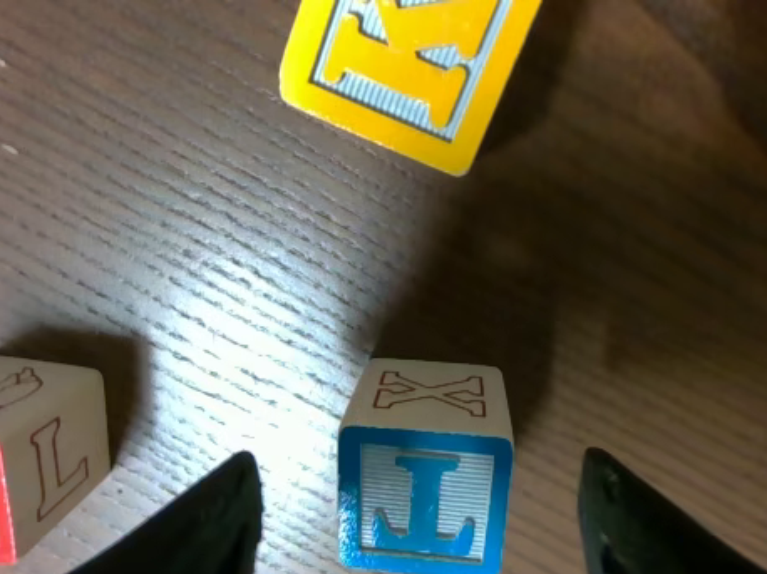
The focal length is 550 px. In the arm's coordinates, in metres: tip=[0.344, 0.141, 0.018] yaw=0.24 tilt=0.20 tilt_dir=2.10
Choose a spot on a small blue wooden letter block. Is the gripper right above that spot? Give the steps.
Small blue wooden letter block: pixel (424, 454)
Where the gripper would land: (409, 498)
Error right in the image ~ 0.003 m
Error up in the image ~ 0.009 m
Image right, in the arm's axes = (cos(yaw), sin(yaw)) = (cos(0.24), sin(0.24)) = (0.971, 0.238)
Image up, in the arm's axes = (-sin(yaw), cos(yaw)) = (-0.238, 0.971)
Move = error right * image right + error up * image up = 0.003 * (0.971, 0.238) + 0.009 * (-0.238, 0.971) = (0.001, 0.009) m
New position = tip + move = (0.344, 0.141) + (0.001, 0.009) = (0.345, 0.150) m
Length of the move = sqrt(0.001**2 + 0.009**2) = 0.009 m
Lined up (within 0.02 m)? 0.009 < 0.02, so yes
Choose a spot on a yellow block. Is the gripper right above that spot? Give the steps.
Yellow block: pixel (394, 64)
Where the gripper would land: (409, 498)
Error right in the image ~ -0.003 m
Error up in the image ~ 0.070 m
Image right, in the arm's axes = (cos(yaw), sin(yaw)) = (cos(0.24), sin(0.24)) = (0.971, 0.238)
Image up, in the arm's axes = (-sin(yaw), cos(yaw)) = (-0.238, 0.971)
Move = error right * image right + error up * image up = -0.003 * (0.971, 0.238) + 0.070 * (-0.238, 0.971) = (-0.020, 0.067) m
New position = tip + move = (0.344, 0.141) + (-0.020, 0.067) = (0.324, 0.208) m
Length of the move = sqrt((-0.020)**2 + 0.067**2) = 0.070 m
Lined up (within 0.02 m)? 0.070 >= 0.02, so no
